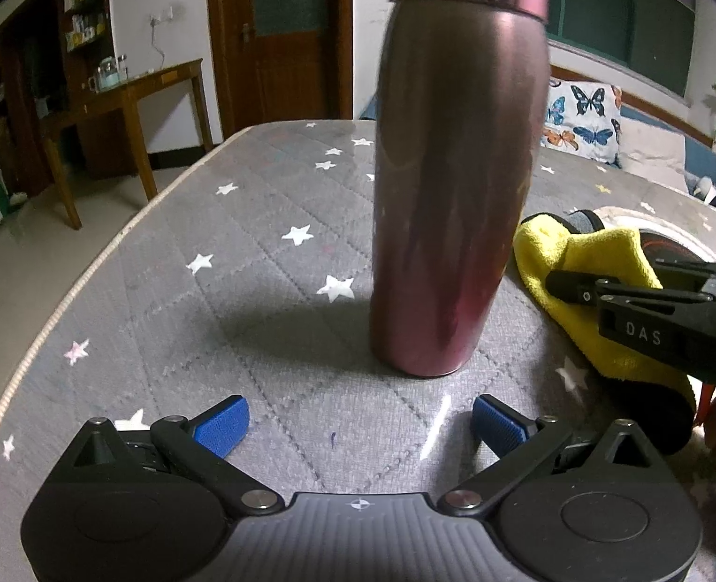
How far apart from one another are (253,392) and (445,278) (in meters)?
0.107

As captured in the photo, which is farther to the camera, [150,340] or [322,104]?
[322,104]

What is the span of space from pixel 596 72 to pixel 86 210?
4340mm

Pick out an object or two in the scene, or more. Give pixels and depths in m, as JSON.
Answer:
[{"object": "star-print tabletop", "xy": [265, 246], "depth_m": 0.258}, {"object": "flask", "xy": [453, 195], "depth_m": 0.102}]

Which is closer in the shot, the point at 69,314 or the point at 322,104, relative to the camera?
the point at 69,314

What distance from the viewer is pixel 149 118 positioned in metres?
2.234

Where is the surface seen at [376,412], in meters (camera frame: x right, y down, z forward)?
(0.008, 0.056, 0.155)

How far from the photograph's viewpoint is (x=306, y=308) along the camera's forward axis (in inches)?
8.16

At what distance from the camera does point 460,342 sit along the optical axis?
0.153m

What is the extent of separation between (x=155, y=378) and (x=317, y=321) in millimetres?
100

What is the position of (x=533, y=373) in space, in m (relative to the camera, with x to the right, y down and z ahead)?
(0.095, 0.044, 0.169)

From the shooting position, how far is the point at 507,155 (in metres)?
0.094

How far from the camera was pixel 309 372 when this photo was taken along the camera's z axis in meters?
0.172

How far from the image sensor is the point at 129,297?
0.217m

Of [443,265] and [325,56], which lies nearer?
[443,265]

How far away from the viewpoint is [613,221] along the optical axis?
31.1cm

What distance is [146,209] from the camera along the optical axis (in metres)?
0.323

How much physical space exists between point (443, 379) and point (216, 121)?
107.45 inches
